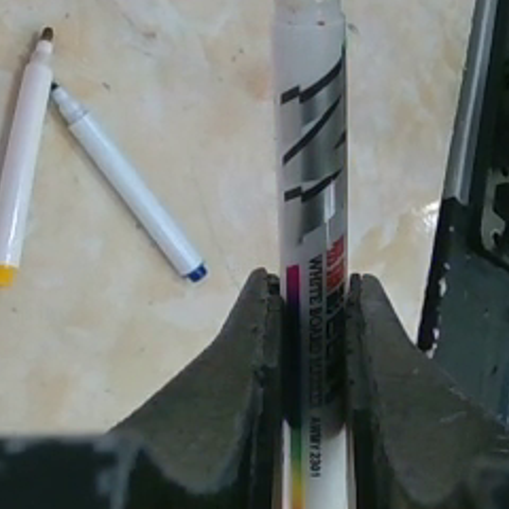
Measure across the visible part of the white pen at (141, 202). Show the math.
Real span ~ 8.5 cm
Opposite edges: (52, 83), (200, 279)
Span in the image = sqrt((200 - 52)**2 + (279 - 83)**2) = 246 px
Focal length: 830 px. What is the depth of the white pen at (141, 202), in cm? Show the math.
Depth = focal length * real span / span in the image = 830 * 8.5 / 246 = 28.7 cm
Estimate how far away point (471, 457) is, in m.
0.08
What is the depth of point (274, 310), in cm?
12.5
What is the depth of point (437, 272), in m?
0.41
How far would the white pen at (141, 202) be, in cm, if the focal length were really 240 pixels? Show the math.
Depth = focal length * real span / span in the image = 240 * 8.5 / 246 = 8.3 cm
